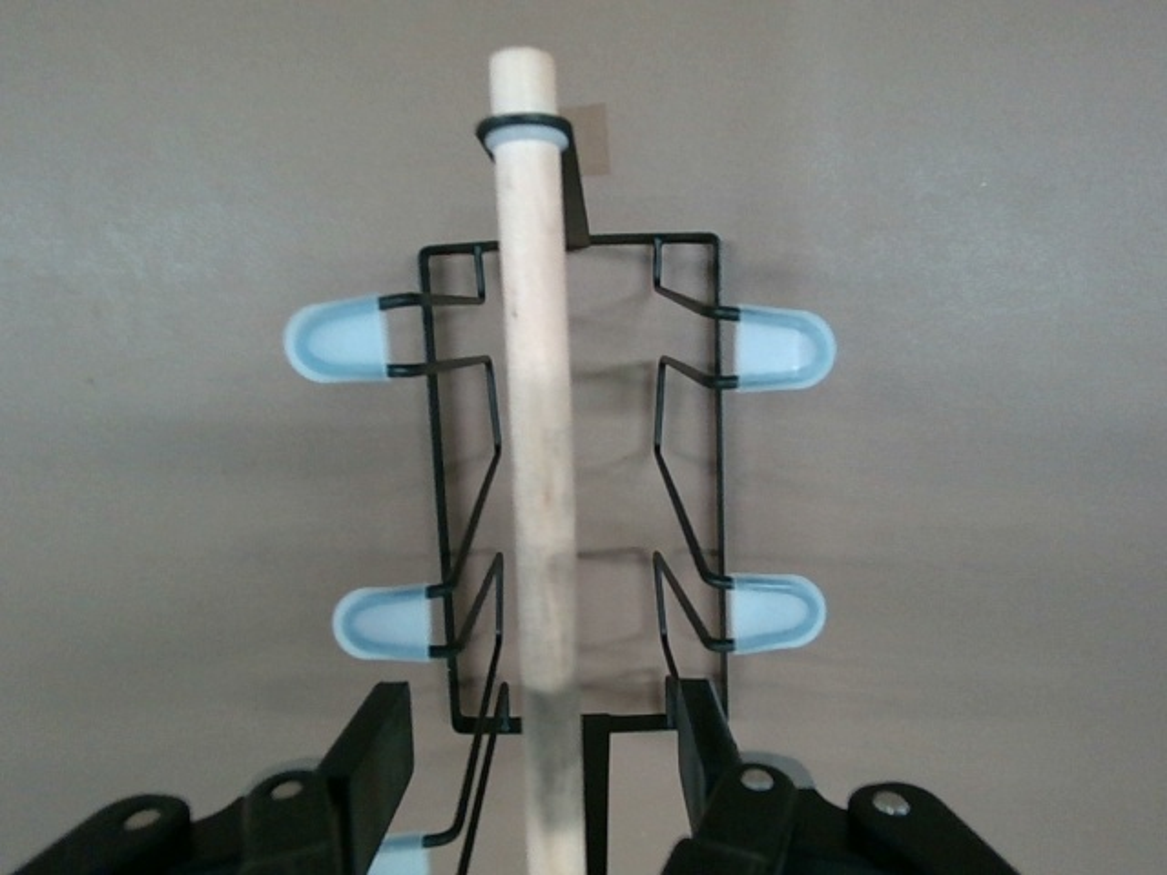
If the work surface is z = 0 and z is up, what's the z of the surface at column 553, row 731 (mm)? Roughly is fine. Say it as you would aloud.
One hundred seventy-five millimetres
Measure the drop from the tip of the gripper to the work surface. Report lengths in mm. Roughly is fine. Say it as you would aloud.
One hundred sixty-nine millimetres
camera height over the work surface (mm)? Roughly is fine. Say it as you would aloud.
Three hundred twenty-four millimetres
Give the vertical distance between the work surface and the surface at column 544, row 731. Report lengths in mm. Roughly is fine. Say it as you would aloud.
One hundred seventy-five millimetres
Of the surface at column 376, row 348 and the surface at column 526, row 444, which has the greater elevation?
The surface at column 526, row 444
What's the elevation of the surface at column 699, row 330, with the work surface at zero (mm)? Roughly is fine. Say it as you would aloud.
Zero millimetres
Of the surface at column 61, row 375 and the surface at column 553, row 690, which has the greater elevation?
The surface at column 553, row 690
